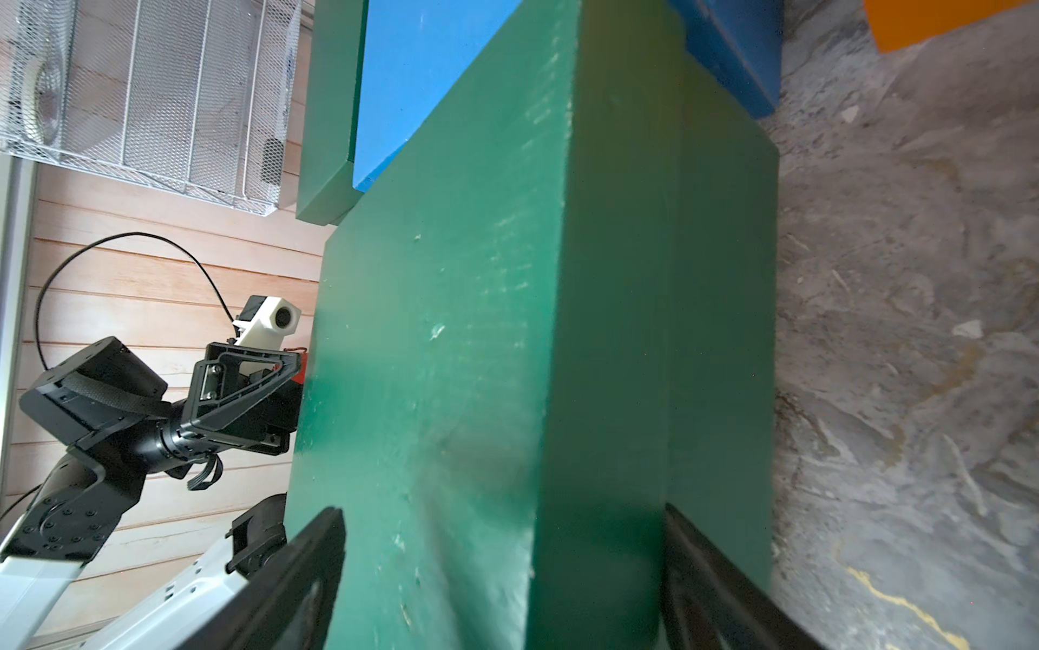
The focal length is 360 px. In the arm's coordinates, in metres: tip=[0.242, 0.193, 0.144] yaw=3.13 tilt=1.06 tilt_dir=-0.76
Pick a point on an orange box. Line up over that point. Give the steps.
Orange box: pixel (903, 21)
Going straight down, the gripper lands at: (502, 528)
Offset right in the picture ~ 0.080 m
Offset up in the picture ~ 0.151 m
Picture right, in the arm's axes = (cos(yaw), sin(yaw)) = (cos(3.13), sin(3.13)) = (-1.000, 0.012)
Picture up, in the arm's axes = (-sin(yaw), cos(yaw)) = (-0.012, -1.000)
Move = offset right * picture right + offset up * picture up = 0.080 * (-1.000, 0.012) + 0.151 * (-0.012, -1.000) = (-0.082, -0.150) m
Target = tip + move = (0.242, 0.193) + (-0.082, -0.150) = (0.160, 0.043) m
Distance to move = sqrt((-0.082)**2 + (-0.150)**2) = 0.171 m
Lined up to begin with (within 0.02 m)? 0.171 >= 0.02, so no
